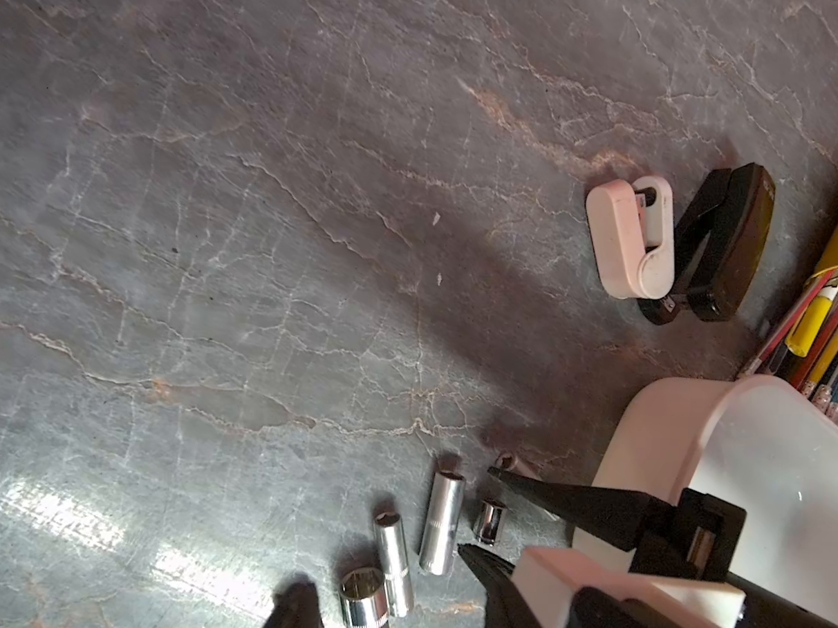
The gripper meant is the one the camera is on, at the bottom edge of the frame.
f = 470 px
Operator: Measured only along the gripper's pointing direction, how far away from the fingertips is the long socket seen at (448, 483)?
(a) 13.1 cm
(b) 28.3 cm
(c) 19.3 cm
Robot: a
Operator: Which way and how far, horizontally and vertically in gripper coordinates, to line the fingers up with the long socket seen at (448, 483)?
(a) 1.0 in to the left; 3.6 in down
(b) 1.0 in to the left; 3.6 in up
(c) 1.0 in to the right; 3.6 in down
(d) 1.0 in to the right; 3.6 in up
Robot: c
